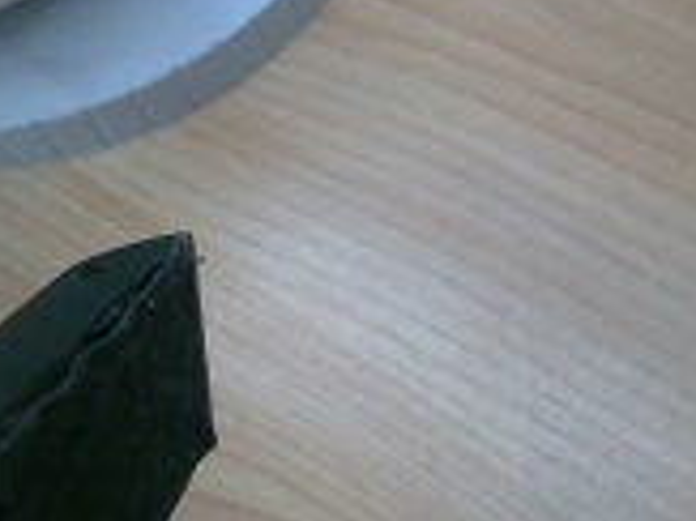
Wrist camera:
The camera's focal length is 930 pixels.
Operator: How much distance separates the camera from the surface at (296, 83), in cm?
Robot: I'd say 21.3 centimetres.
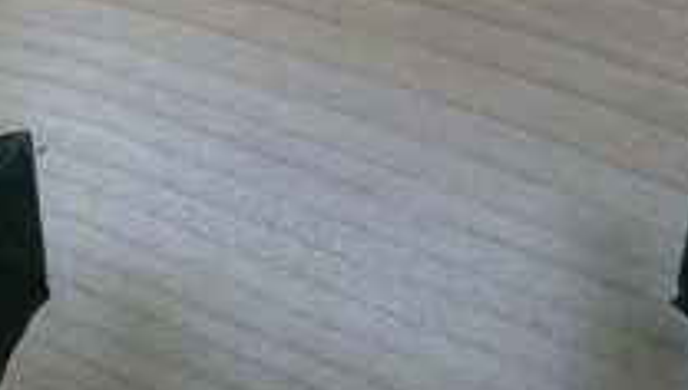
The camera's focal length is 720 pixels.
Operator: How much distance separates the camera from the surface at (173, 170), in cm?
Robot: I'd say 12.2 centimetres.
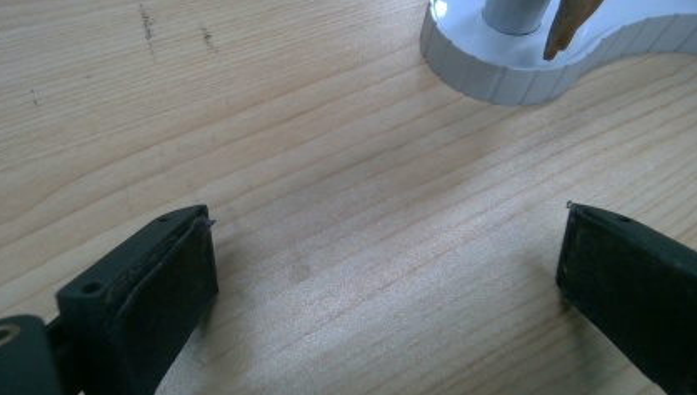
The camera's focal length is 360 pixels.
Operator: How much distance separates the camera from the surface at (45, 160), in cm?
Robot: I'd say 11.3 centimetres.
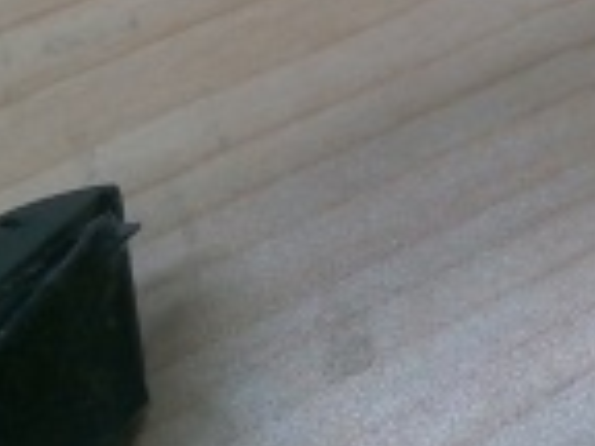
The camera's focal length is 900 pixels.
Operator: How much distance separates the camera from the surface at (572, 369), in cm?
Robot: I'd say 9.3 centimetres.
